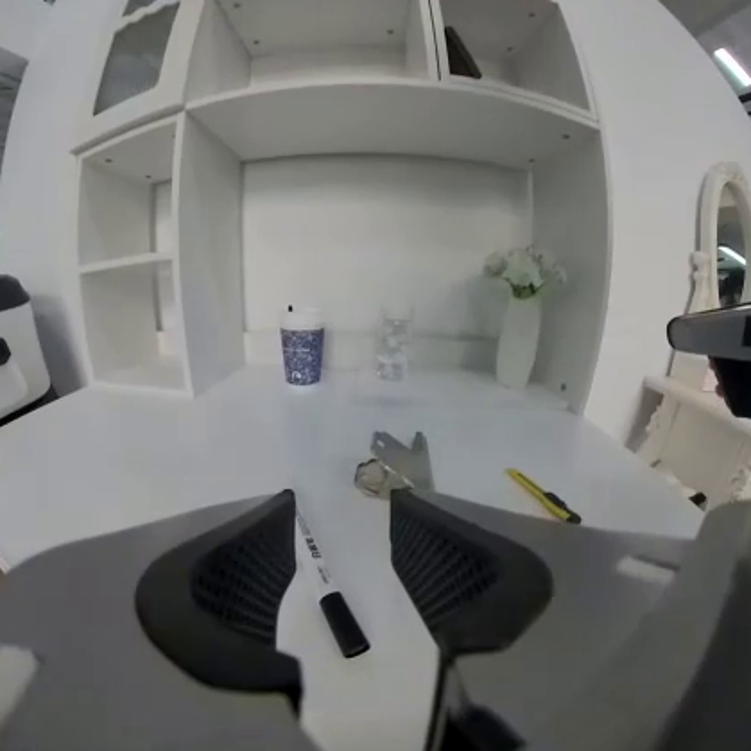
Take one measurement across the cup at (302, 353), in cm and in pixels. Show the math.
Real size ≈ 13.5 cm
Endpoints: (302, 309), (302, 384)
Size in the image = 384 - 309 = 75 px
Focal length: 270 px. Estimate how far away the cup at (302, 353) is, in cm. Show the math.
Distance = focal length × real size / size in the image = 270 × 13.5 / 75 = 48.6 cm
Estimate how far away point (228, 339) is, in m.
0.569
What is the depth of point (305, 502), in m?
0.234
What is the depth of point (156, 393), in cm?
45.1
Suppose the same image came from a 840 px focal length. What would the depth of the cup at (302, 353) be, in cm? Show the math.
Distance = focal length × real size / size in the image = 840 × 13.5 / 75 = 151.2 cm
